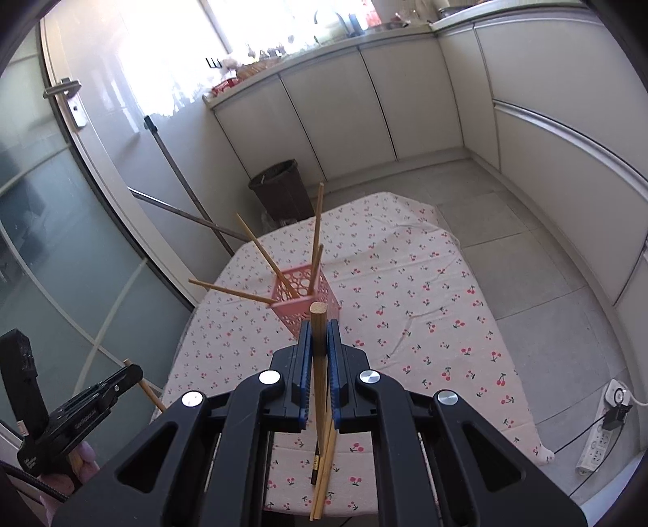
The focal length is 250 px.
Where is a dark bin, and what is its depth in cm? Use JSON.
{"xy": [280, 189], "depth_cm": 106.4}
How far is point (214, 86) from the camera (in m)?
1.055
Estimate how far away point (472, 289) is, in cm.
33.7
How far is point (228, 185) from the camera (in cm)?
110.4
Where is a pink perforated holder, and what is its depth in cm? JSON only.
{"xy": [291, 310], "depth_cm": 33.9}
